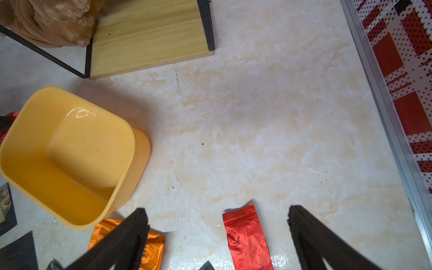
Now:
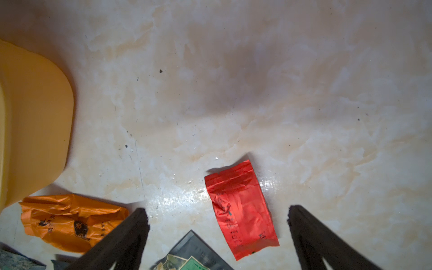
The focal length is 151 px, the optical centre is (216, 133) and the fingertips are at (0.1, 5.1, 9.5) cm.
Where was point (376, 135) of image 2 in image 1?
[335, 194]
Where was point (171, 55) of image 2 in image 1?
[209, 136]
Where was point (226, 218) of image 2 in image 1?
[236, 247]
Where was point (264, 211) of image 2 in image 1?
[263, 243]
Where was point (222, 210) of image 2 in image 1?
[234, 240]
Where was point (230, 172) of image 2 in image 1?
[240, 211]
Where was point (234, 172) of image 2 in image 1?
[243, 211]
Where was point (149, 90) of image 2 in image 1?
[194, 154]
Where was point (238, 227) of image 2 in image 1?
[244, 256]
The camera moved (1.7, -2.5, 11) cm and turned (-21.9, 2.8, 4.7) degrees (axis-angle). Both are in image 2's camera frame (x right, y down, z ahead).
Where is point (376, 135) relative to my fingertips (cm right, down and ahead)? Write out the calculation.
Match in image 1: (335, 194)
Lens distortion: small
Without the rotation = (335, 194) rotated by (21.9, -2.8, -4.7) degrees = (319, 124)
Parallax in x = 319 − 376 = -57 px
Pixels from centre = 319 − 216 = 103 px
Depth = (focal length × move right − pixels from centre × move ahead) / parallax = (151 × 1.7 − 103 × 11) / (-57) = (256.7 − 1133) / (-57) = -876.3 / (-57) = 15.4 cm
Right of the camera = (x − centre x) × depth / focal length = (376 − 216) × 15.4 / 151 = 16.3 cm
Down from the camera = (y − centre y) × depth / focal length = (135 − 133) × 15.4 / 151 = 0.2 cm
From the fingertips = (right, down, depth) − fingertips = (16.3, 0.2, 15.4) − (0.1, 5.1, 9.5) = (16.2, -4.9, 5.9) cm
Would closing now pinch that exact spot? no
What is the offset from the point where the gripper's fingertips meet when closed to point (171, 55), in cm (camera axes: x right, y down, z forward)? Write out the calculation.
Match in image 1: (209, 136)
Lens distortion: small
Without the rotation = (209, 136) rotated by (21.9, -2.8, -4.7) degrees = (199, 77)
Parallax in x = 199 − 171 = 28 px
Pixels from centre = 199 − 216 = -17 px
Depth = (focal length × move right − pixels from centre × move ahead) / parallax = (151 × 1.7 − (-17) × 11) / 28 = (256.7 − (-187)) / 28 = 443.7 / 28 = 15.8 cm
Right of the camera ≈ -4.7 cm
Down from the camera ≈ -7.7 cm
From the fingertips = (right, down, depth) − fingertips = (-4.7, -7.7, 15.8) − (0.1, 5.1, 9.5) = (-4.8, -12.8, 6.3) cm
Would closing now pinch that exact spot? no
